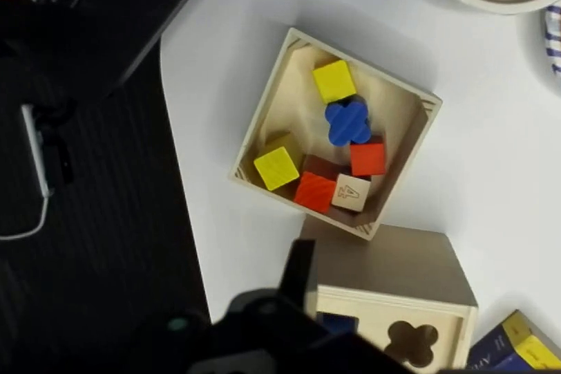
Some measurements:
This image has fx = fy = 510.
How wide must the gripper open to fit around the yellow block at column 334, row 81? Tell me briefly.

Best guess: 29 mm.

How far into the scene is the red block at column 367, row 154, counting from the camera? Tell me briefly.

Roughly 439 mm.

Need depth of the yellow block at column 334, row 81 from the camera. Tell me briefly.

Maybe 422 mm.

